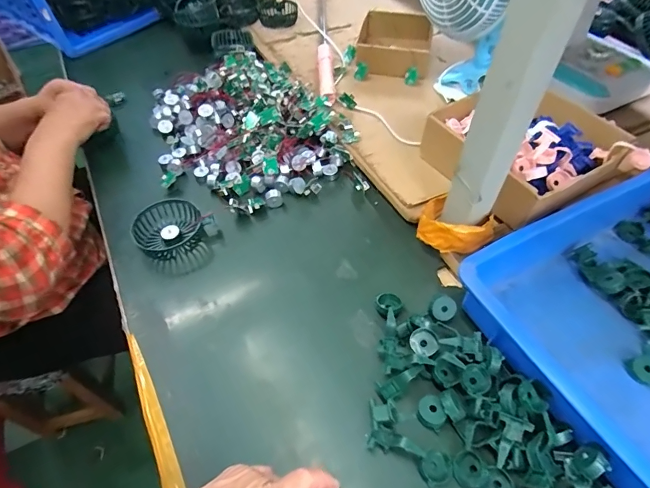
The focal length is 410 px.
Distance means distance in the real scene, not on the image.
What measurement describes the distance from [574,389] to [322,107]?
0.495 metres

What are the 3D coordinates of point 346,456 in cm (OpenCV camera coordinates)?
(2.1, 20.1, 38.4)

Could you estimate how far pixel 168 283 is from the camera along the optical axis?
514 mm

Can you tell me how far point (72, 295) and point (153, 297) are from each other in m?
0.319

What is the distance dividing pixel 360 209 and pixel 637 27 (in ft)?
2.299

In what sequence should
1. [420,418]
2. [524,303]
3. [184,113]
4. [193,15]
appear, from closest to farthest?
[420,418]
[524,303]
[184,113]
[193,15]

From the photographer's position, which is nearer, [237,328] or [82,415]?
[237,328]

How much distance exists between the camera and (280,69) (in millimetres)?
678

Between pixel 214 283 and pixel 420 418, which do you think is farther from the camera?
pixel 214 283

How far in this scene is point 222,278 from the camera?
0.517 metres

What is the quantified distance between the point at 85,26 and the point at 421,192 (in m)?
0.856

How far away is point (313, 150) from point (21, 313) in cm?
45.0

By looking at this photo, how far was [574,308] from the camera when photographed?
46.1cm

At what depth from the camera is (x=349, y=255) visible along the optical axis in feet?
1.730

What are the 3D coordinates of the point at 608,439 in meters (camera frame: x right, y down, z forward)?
(0.243, 0.167, 0.347)

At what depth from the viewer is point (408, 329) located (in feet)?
1.443

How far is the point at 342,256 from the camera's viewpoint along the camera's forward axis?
0.526 meters

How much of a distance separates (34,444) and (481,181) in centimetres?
118.8

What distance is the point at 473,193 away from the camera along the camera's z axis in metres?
0.455

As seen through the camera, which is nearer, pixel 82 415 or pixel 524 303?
pixel 524 303

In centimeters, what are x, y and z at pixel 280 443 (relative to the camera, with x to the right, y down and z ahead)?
(-4.3, 19.2, 39.2)

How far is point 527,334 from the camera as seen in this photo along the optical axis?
0.414m

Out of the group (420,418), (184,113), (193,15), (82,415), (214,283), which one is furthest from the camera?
(82,415)
